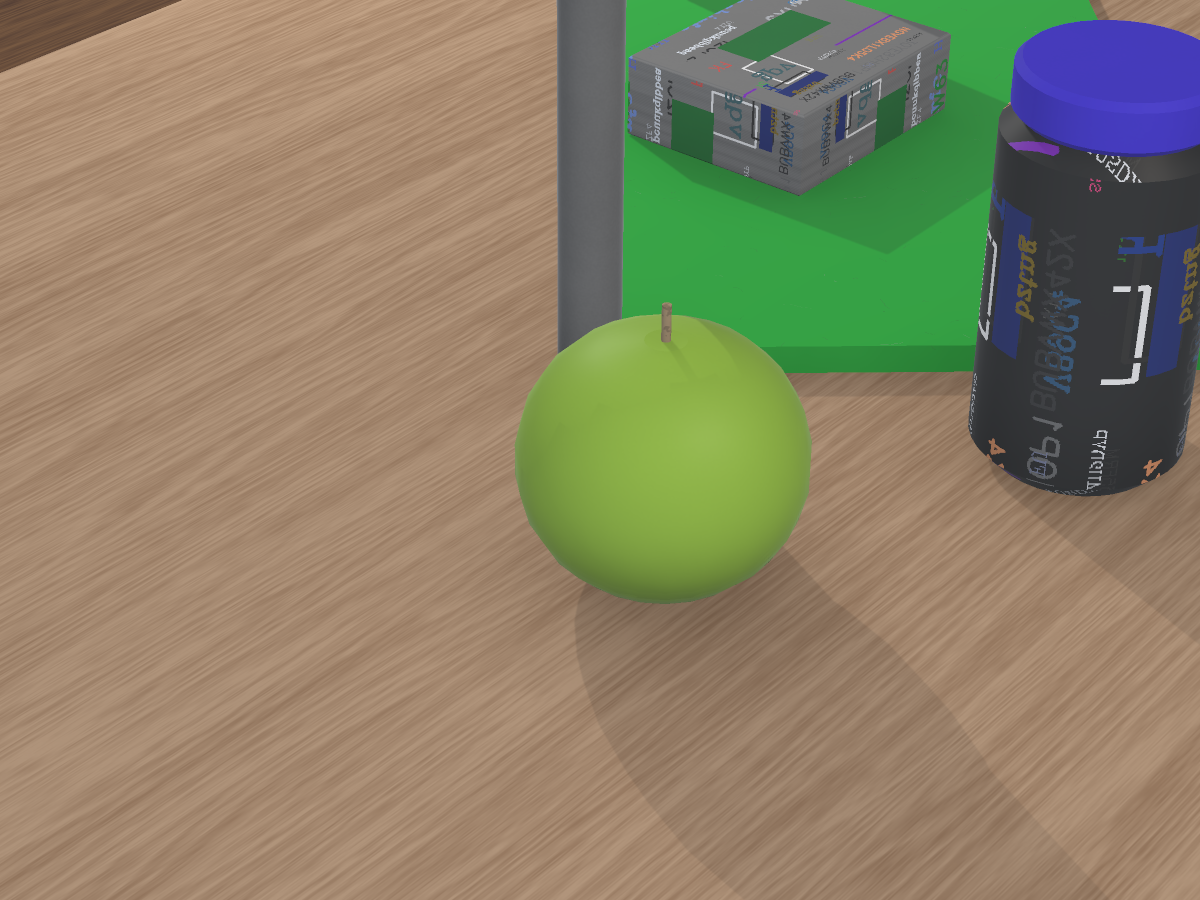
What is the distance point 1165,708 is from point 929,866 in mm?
86

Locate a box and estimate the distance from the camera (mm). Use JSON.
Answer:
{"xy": [788, 87], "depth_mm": 839}

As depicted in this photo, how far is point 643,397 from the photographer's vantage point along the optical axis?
62.4 cm

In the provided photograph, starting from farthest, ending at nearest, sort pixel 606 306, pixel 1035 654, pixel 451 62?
pixel 451 62 → pixel 606 306 → pixel 1035 654

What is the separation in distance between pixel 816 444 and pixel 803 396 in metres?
0.03

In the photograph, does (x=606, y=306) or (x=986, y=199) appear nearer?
(x=606, y=306)

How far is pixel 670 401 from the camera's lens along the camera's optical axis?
62.3 centimetres

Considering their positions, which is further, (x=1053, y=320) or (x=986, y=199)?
(x=986, y=199)

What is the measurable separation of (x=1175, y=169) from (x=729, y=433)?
136 mm

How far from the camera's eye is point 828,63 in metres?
0.85

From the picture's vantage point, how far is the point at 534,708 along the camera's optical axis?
62.7 centimetres

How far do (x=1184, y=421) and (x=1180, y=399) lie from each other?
0.01m

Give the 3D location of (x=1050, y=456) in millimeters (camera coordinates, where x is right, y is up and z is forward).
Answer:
(123, -2, 696)

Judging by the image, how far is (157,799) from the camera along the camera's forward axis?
598mm

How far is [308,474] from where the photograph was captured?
2.342 feet

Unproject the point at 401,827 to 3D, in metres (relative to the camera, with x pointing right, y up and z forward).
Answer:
(-0.046, -0.087, 0.590)

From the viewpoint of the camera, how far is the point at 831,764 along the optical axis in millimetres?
610

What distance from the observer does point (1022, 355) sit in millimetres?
686
